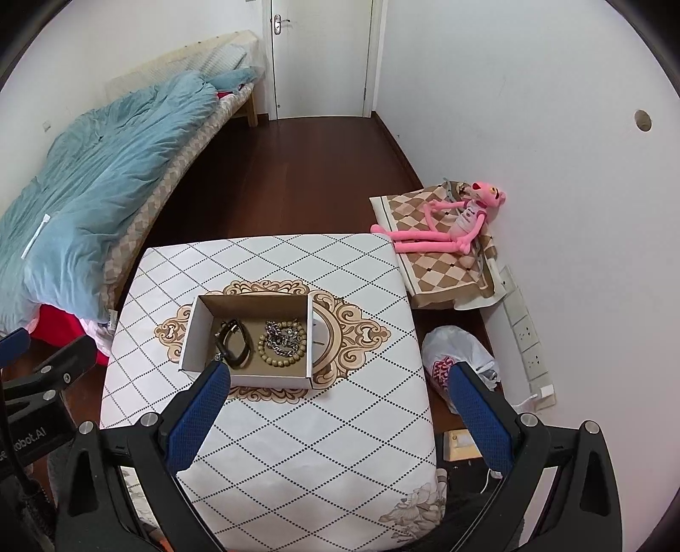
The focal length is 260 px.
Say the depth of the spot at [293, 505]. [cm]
About 26.2cm.
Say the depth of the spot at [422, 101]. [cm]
It's 107.1cm away.
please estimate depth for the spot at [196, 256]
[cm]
Approximately 49.3cm.
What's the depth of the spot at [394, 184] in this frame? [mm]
That's 1425mm.
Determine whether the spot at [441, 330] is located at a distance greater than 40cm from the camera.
yes
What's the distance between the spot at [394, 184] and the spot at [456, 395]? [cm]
Around 150.6cm.
